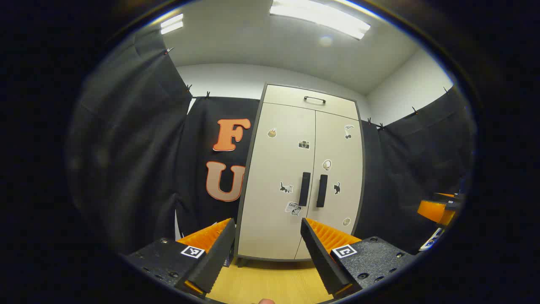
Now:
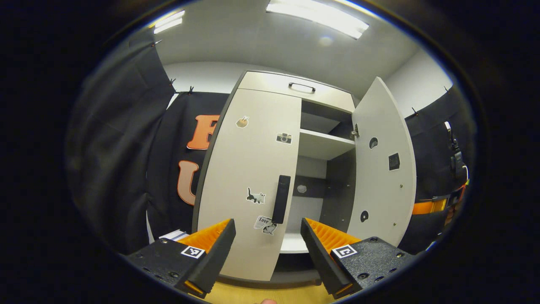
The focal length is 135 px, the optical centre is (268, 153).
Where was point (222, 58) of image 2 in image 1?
[229, 60]
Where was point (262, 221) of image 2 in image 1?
[291, 205]
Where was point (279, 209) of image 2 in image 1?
[303, 196]
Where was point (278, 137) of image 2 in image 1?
[300, 144]
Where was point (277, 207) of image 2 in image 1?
[302, 195]
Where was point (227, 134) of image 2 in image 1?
[261, 143]
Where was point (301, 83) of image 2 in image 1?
[313, 96]
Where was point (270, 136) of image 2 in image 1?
[293, 143]
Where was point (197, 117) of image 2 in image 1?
[219, 121]
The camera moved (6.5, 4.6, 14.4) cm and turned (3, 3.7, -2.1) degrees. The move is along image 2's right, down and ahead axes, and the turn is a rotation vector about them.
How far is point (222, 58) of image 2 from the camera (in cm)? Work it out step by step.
In image 1: (229, 60)
Lens distortion: too large to triangulate
Estimated depth ≈ 174.3 cm
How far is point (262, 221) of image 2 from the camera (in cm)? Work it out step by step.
In image 1: (291, 205)
Lens distortion: too large to triangulate
Estimated depth ≈ 33.5 cm
